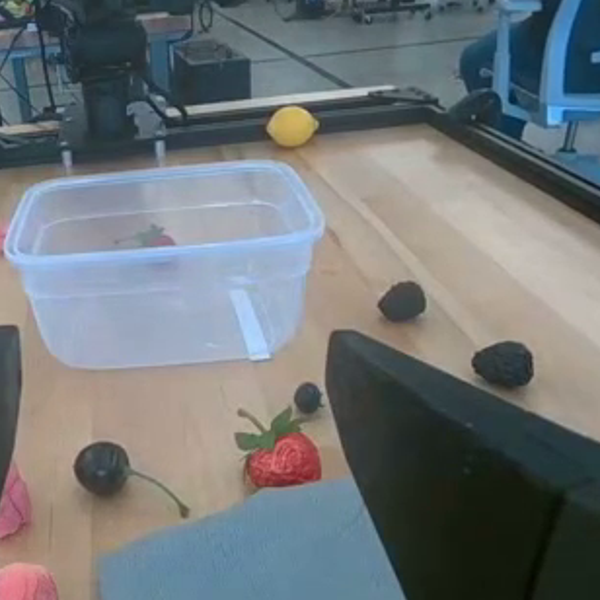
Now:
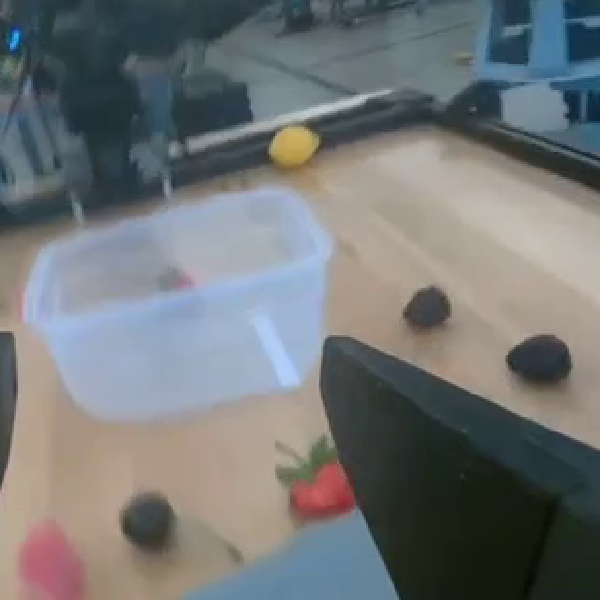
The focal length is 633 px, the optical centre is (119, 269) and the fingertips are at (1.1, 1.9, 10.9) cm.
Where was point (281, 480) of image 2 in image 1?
[240, 445]
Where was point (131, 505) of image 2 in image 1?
[87, 452]
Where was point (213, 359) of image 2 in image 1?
[183, 320]
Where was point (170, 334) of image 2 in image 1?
[145, 290]
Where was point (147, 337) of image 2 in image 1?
[121, 290]
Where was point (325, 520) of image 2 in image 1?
[277, 487]
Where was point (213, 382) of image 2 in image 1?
[182, 343]
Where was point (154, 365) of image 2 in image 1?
[125, 318]
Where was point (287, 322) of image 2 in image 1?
[264, 294]
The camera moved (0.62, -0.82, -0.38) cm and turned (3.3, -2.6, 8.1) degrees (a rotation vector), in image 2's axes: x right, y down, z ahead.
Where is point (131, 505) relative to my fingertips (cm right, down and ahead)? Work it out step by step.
Match in image 1: (87, 452)
Lens distortion: small
With the camera's turn undone = (87, 452) rotated by (-3.3, 2.6, -8.1) degrees = (145, 493)
Shift in x = 145 − 131 = 14 px
Pixels from centre = 145 − 119 = 26 px
Depth = (focal length × move right − pixels from centre × move ahead) ÷ shift = (633 × 0.62 − 26 × (-0.38)) ÷ 14 = (392.46 − (-9.88)) ÷ 14 = 402.34 ÷ 14 = 28.7 cm
Right of the camera = (x − centre x) × depth ÷ focal length = (131 − 119) × 28.7 ÷ 633 = 0.5 cm
Down from the camera = (y − centre y) × depth ÷ focal length = (505 − 269) × 28.7 ÷ 633 = 10.7 cm
From the fingertips = (right, down, depth) − fingertips = (0.5, 10.7, 28.7) − (1.1, 1.9, 10.9) = (-0.6, 8.8, 17.8) cm
If I closed now, would that point be between the fingertips? no
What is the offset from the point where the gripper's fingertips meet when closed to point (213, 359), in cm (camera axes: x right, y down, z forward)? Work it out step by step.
Match in image 1: (183, 320)
Lens distortion: small
With the camera's turn undone = (183, 320) rotated by (-3.3, 2.6, -8.1) degrees = (222, 345)
Shift in y = 345 − 359 = -14 px
Pixels from centre = 345 − 269 = 76 px
Depth = (focal length × move down − pixels from centre × move ahead) ÷ shift = (633 × (-0.82) − 76 × (-0.38)) ÷ (-14) = (-519.06 − (-28.88)) ÷ (-14) = -490.18 ÷ (-14) = 35.0 cm
Right of the camera = (x − centre x) × depth ÷ focal length = (213 − 119) × 35.0 ÷ 633 = 5.2 cm
Down from the camera = (y − centre y) × depth ÷ focal length = (359 − 269) × 35.0 ÷ 633 = 5.0 cm
From the fingertips = (right, down, depth) − fingertips = (5.2, 5.0, 35.0) − (1.1, 1.9, 10.9) = (4.1, 3.1, 24.1) cm
If I closed now, would that point be between the fingertips? no
